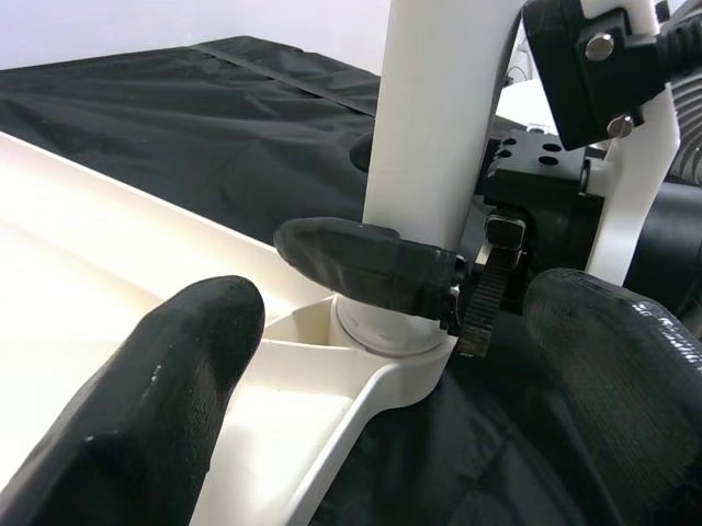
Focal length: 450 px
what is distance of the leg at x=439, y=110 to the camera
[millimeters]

123

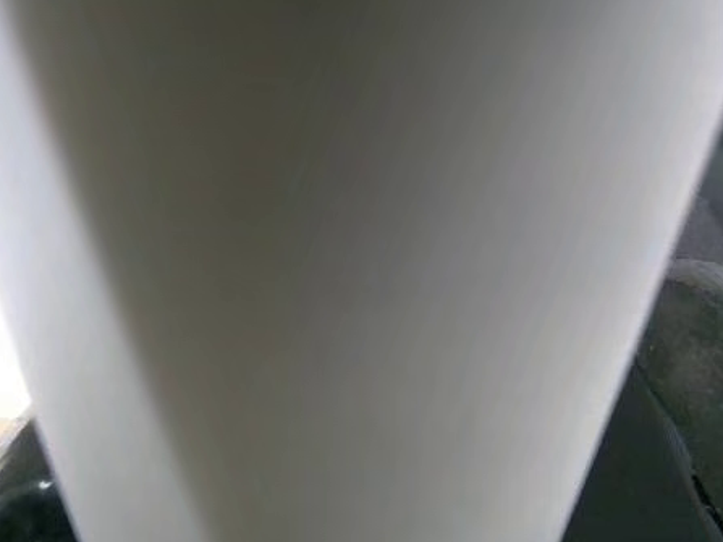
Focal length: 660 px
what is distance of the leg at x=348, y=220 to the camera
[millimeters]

48

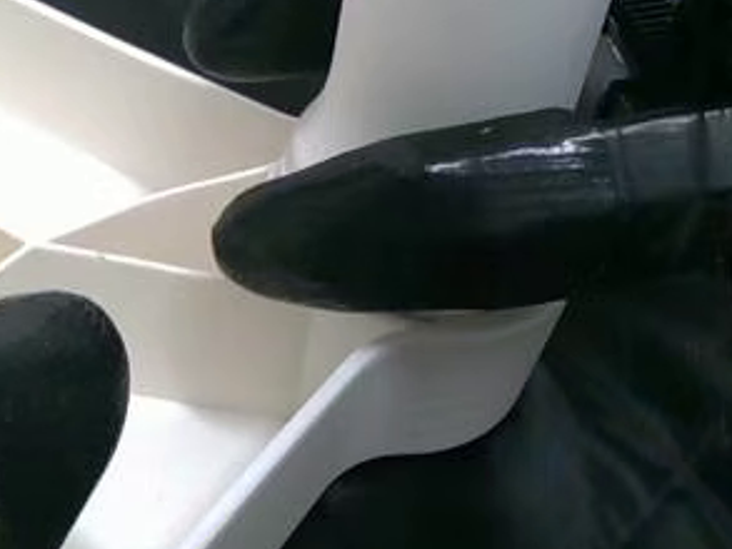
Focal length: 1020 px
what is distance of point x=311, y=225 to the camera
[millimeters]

123

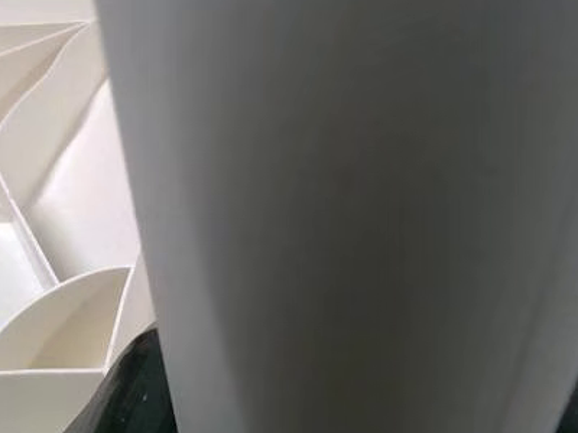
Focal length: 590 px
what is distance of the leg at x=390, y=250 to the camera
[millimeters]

51

